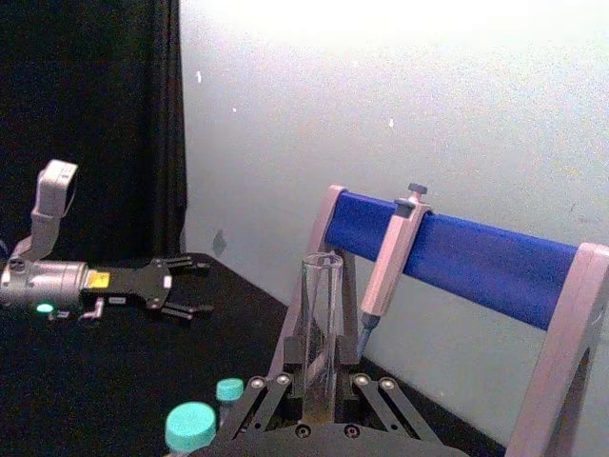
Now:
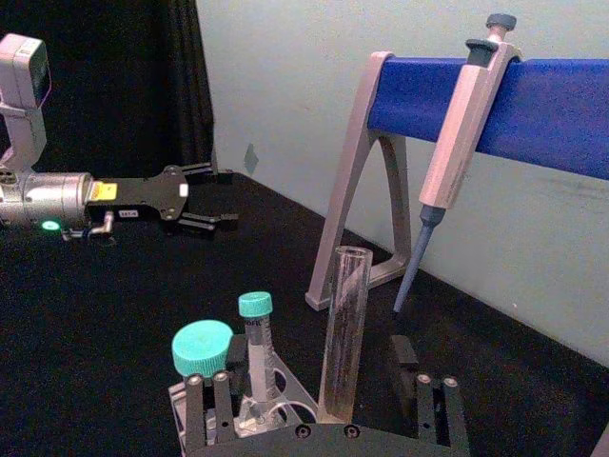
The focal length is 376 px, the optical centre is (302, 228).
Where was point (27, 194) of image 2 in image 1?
[30, 280]
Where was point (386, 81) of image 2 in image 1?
[341, 208]
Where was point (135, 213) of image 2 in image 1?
[123, 300]
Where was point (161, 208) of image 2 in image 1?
[147, 298]
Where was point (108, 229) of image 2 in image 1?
[98, 315]
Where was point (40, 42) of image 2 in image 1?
[75, 167]
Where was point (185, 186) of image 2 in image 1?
[168, 278]
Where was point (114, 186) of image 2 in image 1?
[107, 275]
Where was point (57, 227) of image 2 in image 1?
[50, 309]
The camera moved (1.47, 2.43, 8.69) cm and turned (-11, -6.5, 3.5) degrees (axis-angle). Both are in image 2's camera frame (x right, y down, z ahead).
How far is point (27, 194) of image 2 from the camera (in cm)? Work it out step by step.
Match in image 1: (30, 280)
Lens distortion: small
Corrected for the turn = (30, 280) rotated by (11, 6.5, -3.5) degrees = (94, 220)
Shift in x = 94 − 27 = 67 px
Pixels from centre = 94 − 302 = -208 px
Depth = (focal length × move right − pixels from centre × move ahead) / shift = (376 × 1.47 − (-208) × 8.69) / 67 = (552.72 − (-1807.52)) / 67 = 2360.24 / 67 = 35.2 cm
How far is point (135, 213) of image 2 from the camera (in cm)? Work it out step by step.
Match in image 1: (123, 300)
Lens distortion: small
Corrected for the turn = (123, 300) rotated by (11, 6.5, -3.5) degrees = (178, 234)
Shift in x = 178 − 135 = 43 px
Pixels from centre = 178 − 302 = -124 px
Depth = (focal length × move right − pixels from centre × move ahead) / shift = (376 × 1.47 − (-124) × 8.69) / 43 = (552.72 − (-1077.56)) / 43 = 1630.28 / 43 = 37.9 cm
